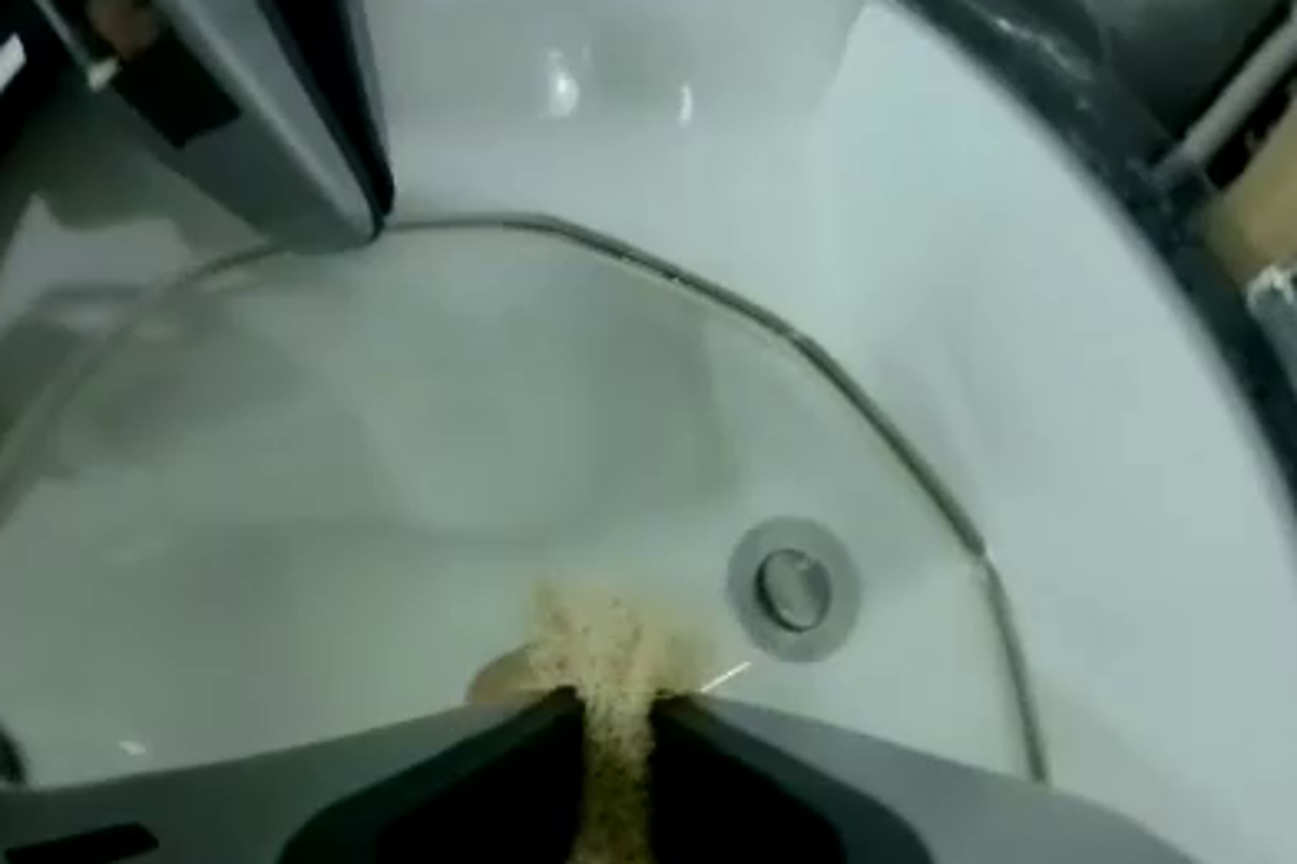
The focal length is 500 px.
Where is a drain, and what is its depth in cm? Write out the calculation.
Position in the image: (789, 571)
Edge pixels: (794, 521), (794, 660)
Span in pixels = 660 - 521 = 139 px
Physical span ≈ 5.7 cm
Distance = focal length · physical span / span in pixels = 500 · 5.7 / 139 = 20.5 cm
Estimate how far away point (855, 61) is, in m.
0.181
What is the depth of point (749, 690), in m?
0.172
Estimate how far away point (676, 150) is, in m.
0.195
